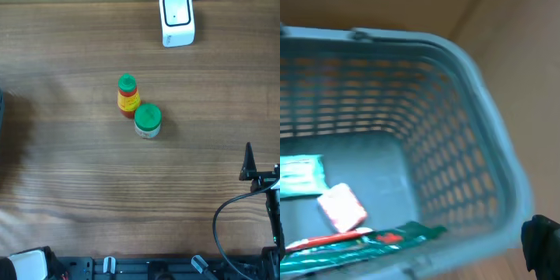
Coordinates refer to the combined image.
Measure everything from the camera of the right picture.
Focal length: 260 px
Input: Could you tell me whether the small red-and-white packet at (341, 207) would fit into a gap 10 centimeters wide?
Output: Yes.
